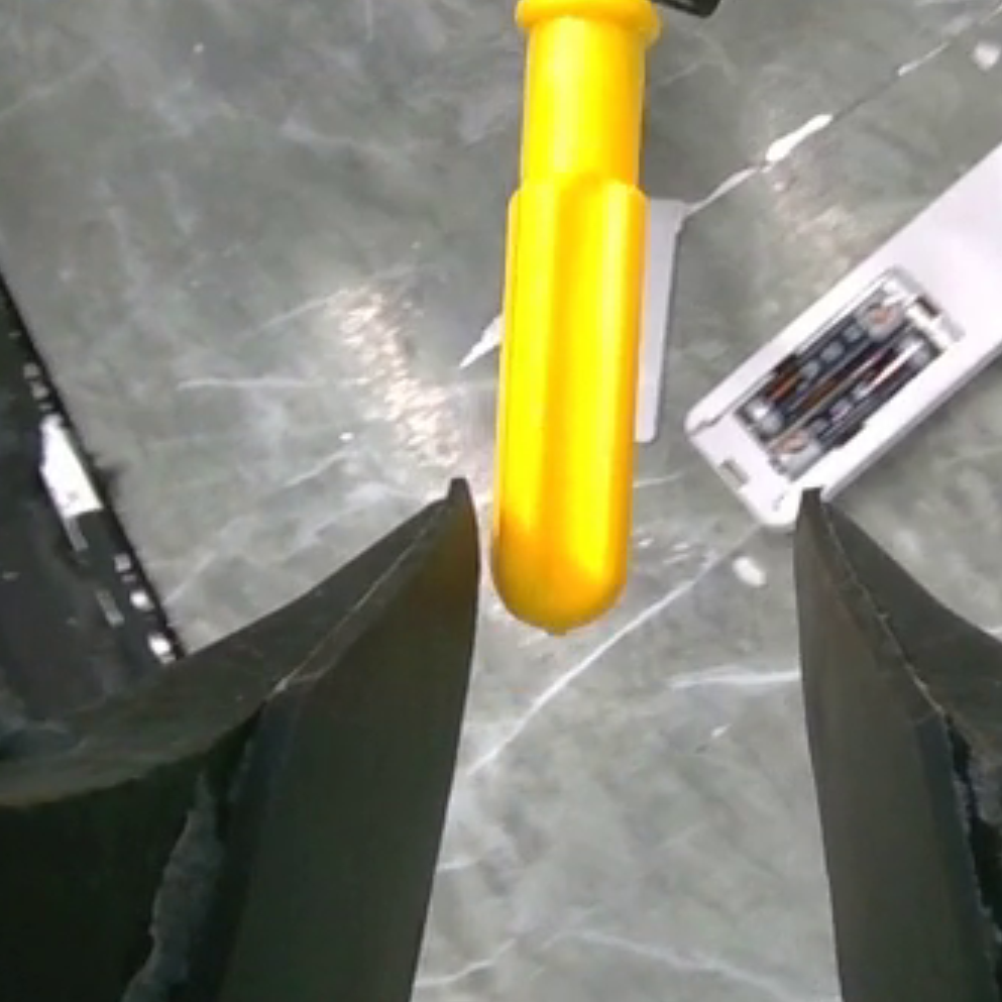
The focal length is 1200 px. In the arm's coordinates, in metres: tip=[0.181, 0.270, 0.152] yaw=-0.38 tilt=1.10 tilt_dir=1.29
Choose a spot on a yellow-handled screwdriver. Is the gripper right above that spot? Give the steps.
Yellow-handled screwdriver: at (573, 286)
Going straight down, the gripper lands at: (630, 531)
Error right in the image ~ -0.004 m
Error up in the image ~ 0.029 m
Image right, in the arm's axes = (cos(yaw), sin(yaw)) = (cos(-0.38), sin(-0.38)) = (0.929, -0.371)
Image up, in the arm's axes = (-sin(yaw), cos(yaw)) = (0.371, 0.929)
Move = error right * image right + error up * image up = -0.004 * (0.929, -0.371) + 0.029 * (0.371, 0.929) = (0.007, 0.028) m
Goal = tip + move = (0.181, 0.270) + (0.007, 0.028) = (0.188, 0.298) m
Length of the move = sqrt(0.007**2 + 0.028**2) = 0.029 m
Lined up (within 0.02 m)? 0.029 >= 0.02, so no
